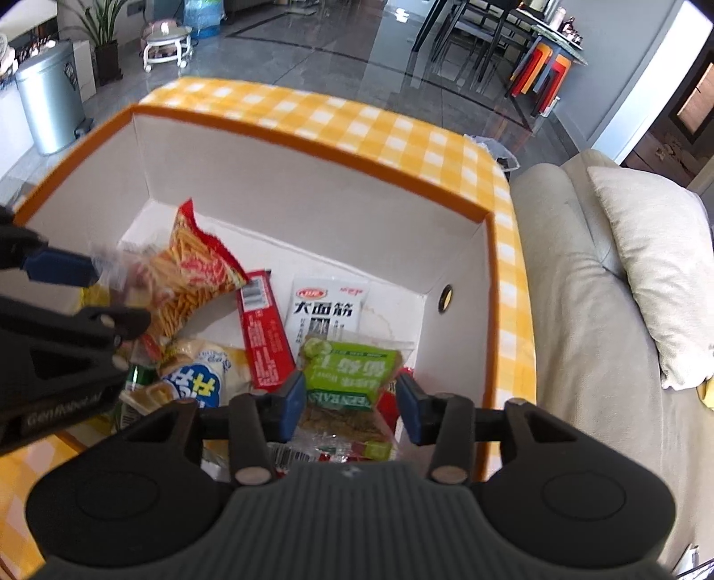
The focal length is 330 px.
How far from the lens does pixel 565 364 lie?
396mm

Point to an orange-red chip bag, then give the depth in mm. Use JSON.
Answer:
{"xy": [192, 281], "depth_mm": 194}

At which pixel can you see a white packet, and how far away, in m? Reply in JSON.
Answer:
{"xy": [326, 308], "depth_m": 0.243}

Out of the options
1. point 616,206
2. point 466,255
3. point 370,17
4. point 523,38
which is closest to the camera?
point 466,255

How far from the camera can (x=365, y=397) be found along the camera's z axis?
16.8 centimetres

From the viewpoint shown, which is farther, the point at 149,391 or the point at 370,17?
the point at 370,17

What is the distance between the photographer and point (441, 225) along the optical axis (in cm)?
22.8

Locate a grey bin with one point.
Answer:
(49,103)

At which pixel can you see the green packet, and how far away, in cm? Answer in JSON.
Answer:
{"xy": [353, 375], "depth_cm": 17.8}

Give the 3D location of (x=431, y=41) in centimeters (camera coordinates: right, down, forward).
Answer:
(68.0, -223.4, 218.4)

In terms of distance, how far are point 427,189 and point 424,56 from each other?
2.625m

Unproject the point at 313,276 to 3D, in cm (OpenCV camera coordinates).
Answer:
(-3.2, -2.0, 27.8)

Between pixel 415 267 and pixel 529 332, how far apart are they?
154 mm

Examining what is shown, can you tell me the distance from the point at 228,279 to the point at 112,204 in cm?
14.0

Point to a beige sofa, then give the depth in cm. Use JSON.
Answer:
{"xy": [603, 290], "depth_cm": 42.1}

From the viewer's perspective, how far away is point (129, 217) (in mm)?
254

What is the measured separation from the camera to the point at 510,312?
1.055 ft

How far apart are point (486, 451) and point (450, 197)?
0.157 m

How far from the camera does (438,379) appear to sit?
0.208 metres

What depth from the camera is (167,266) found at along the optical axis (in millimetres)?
184

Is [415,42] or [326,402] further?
[415,42]

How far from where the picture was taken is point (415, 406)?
0.098 m

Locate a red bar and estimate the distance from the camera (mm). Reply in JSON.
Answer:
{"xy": [263, 330], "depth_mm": 209}
